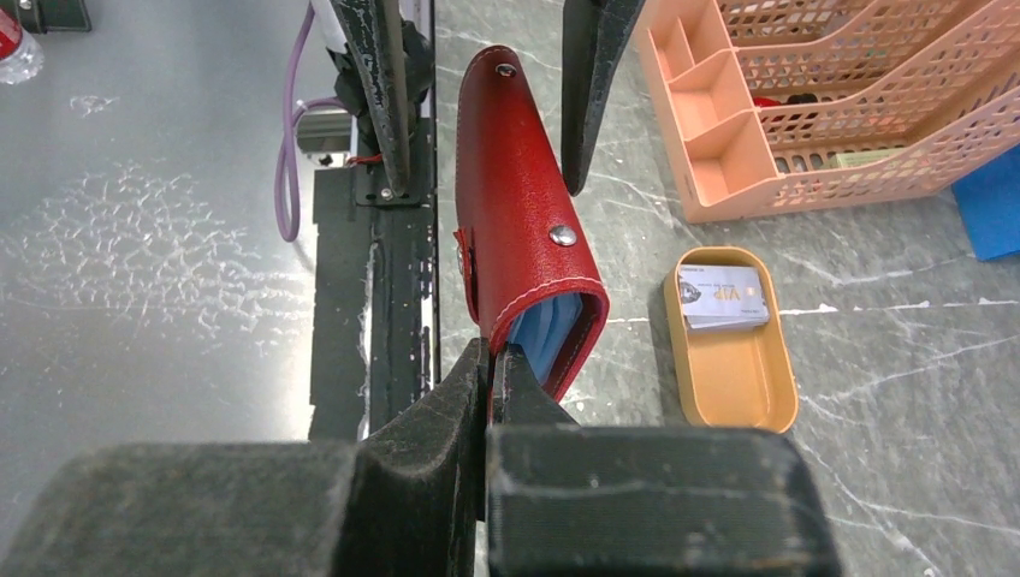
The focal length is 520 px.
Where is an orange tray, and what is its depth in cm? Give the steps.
Location: (734, 373)
Endpoints: (674, 351), (782, 333)
Apparent span = sqrt((782 - 674)^2 + (351 - 333)^2) = 109 px
Actual span ≈ 11.2 cm
Depth = focal length * actual span / apparent span = 520 * 11.2 / 109 = 53.4 cm
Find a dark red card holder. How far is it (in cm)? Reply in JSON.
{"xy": [526, 267], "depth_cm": 12.4}
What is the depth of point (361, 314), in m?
0.517
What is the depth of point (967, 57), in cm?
51.7
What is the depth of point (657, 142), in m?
0.624
